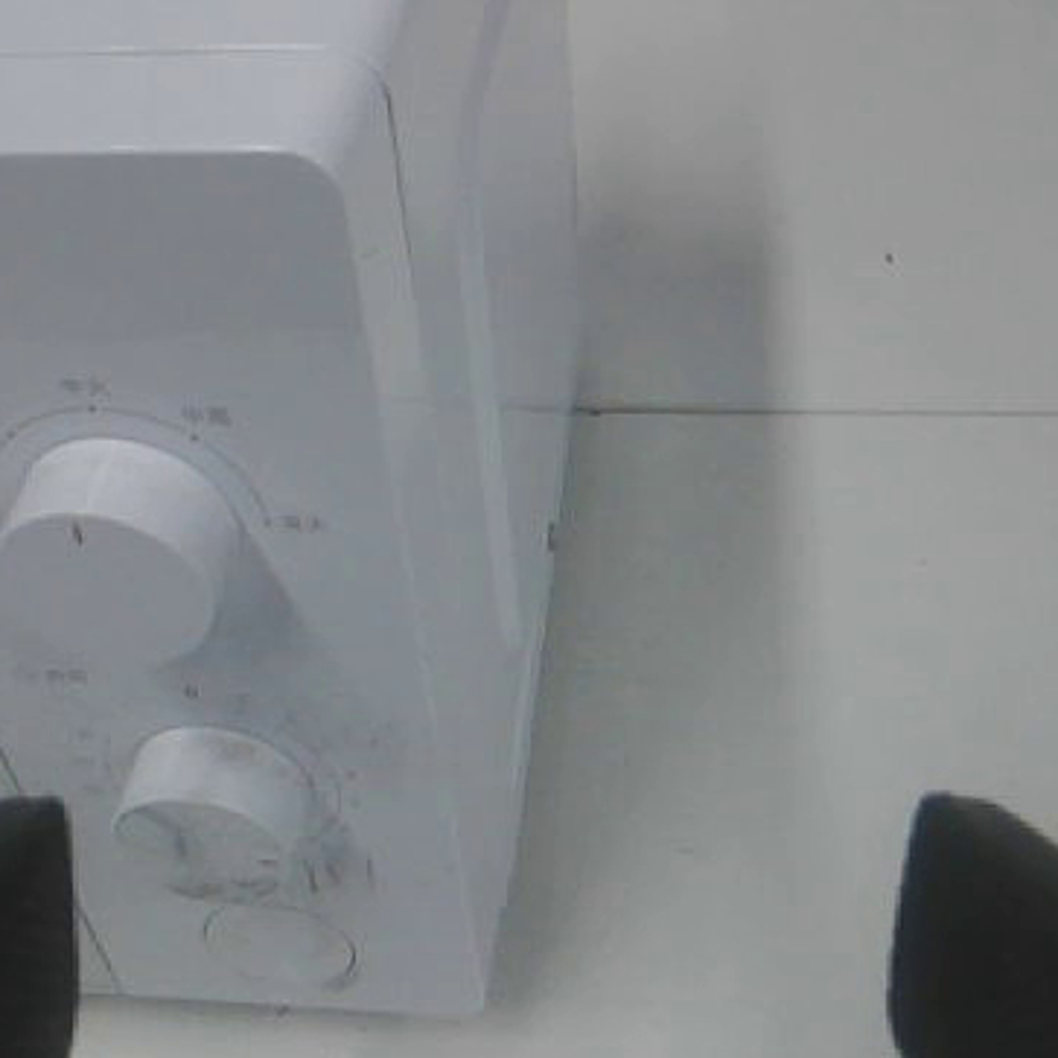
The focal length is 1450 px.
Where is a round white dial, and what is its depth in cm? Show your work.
Location: (118, 543)
Edge pixels: (9, 516), (221, 589)
Span in the image = √((221 − 9)² + (589 − 516)²) = 224 px
Physical span ≈ 3.5 cm
Distance = focal length × physical span ÷ span in the image = 1450 × 3.5 ÷ 224 = 22.7 cm
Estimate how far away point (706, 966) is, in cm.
38.2
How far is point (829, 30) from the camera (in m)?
0.752
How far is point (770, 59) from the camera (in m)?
0.734
